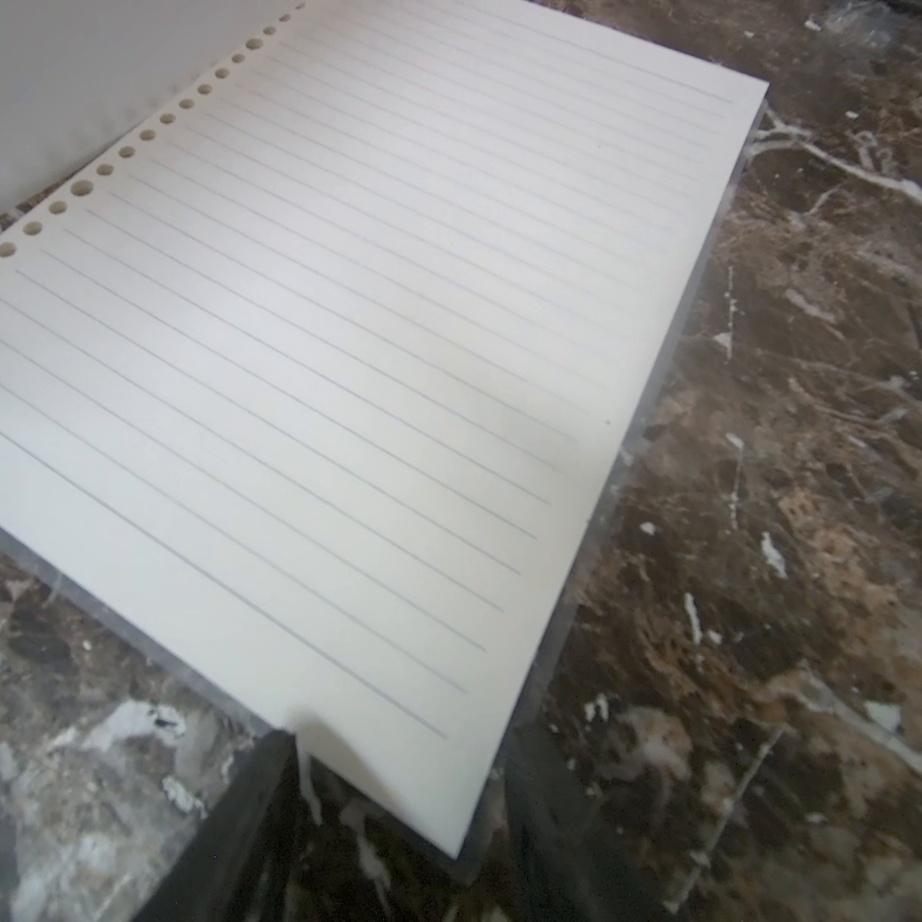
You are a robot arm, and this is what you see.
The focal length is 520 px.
end effector tip to the lined notebook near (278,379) distance (cm) = 8.6
